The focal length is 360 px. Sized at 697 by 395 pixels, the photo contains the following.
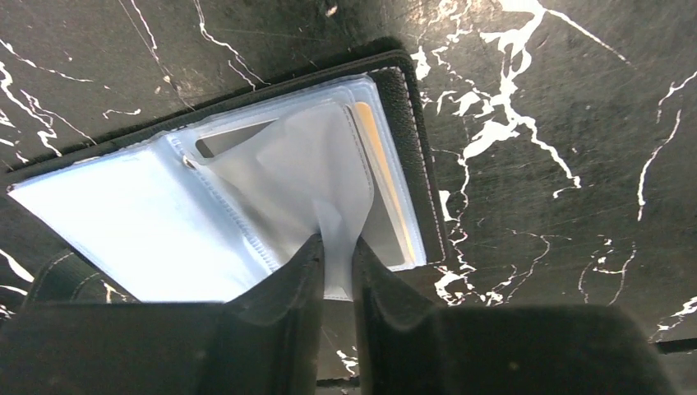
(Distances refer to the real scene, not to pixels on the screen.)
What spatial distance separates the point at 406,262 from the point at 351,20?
0.332 feet

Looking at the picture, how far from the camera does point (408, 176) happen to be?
5.22 inches

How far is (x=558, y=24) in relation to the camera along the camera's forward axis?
0.097m

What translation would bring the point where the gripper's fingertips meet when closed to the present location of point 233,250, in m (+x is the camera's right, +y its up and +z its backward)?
(-0.043, -0.003, -0.001)

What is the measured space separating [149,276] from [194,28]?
115mm

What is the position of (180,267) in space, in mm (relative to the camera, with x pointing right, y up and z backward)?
(-72, -30, -159)

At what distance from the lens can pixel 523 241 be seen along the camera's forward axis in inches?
6.29

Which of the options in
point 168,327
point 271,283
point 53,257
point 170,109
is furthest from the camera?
point 53,257

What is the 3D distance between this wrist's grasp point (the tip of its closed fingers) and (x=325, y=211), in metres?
0.023

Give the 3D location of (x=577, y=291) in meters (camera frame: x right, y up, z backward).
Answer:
(0.126, -0.048, -0.188)

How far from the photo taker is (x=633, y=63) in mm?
105

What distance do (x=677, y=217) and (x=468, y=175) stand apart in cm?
9.8

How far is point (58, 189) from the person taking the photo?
5.26 inches

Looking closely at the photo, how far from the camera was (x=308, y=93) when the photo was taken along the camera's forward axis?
0.108m

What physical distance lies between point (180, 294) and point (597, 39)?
0.622 ft

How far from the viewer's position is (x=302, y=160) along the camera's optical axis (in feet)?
0.392

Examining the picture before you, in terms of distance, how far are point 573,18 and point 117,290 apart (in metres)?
0.227

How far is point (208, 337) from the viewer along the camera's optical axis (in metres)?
0.032

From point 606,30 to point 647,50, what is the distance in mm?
16

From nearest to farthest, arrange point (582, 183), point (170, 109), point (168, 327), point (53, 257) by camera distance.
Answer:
point (168, 327) < point (170, 109) < point (582, 183) < point (53, 257)

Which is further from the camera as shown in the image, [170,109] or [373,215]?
[373,215]

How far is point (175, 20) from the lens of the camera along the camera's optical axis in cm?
9.7

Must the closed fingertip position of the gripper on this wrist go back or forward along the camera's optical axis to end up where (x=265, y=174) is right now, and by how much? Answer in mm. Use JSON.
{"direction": "back", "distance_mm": 25}

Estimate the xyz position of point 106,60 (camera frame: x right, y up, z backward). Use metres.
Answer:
(-0.070, 0.042, -0.105)

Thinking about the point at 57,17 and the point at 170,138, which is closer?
the point at 57,17

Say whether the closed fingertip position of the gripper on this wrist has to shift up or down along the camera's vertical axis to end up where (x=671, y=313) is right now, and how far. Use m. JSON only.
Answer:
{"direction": "down", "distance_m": 0.047}

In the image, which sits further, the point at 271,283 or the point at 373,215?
the point at 373,215
